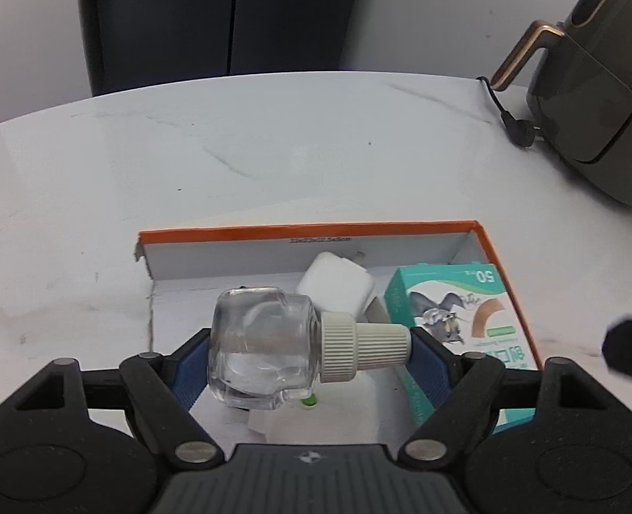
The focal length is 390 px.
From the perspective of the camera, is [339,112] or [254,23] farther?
[254,23]

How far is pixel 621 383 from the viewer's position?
260mm

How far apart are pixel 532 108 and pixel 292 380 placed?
50.5 centimetres

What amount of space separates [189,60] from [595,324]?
3.976 feet

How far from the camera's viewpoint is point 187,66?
1075 millimetres

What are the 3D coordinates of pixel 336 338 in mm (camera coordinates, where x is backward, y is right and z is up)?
(-131, 7, -28)

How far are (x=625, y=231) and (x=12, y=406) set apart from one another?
57.9 centimetres

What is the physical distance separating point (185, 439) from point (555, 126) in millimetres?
519

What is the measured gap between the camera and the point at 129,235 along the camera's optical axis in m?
0.261

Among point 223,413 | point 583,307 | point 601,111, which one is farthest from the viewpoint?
point 601,111

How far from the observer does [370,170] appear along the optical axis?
34.6cm

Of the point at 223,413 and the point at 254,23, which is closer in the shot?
the point at 223,413

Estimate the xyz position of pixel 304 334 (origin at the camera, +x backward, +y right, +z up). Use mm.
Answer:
(-131, -4, -26)

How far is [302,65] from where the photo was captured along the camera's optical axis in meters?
1.243

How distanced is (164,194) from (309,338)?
0.209 metres

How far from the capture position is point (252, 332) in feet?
0.429

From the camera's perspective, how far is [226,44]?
1063 mm

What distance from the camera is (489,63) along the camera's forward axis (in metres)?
0.790

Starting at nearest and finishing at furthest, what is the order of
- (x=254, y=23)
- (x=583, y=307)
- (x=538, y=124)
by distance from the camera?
1. (x=583, y=307)
2. (x=538, y=124)
3. (x=254, y=23)

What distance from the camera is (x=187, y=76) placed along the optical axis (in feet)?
3.629

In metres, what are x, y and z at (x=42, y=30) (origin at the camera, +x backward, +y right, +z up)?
(-0.722, -0.739, 0.606)

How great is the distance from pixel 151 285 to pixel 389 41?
45.36 inches

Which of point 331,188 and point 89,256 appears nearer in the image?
point 89,256
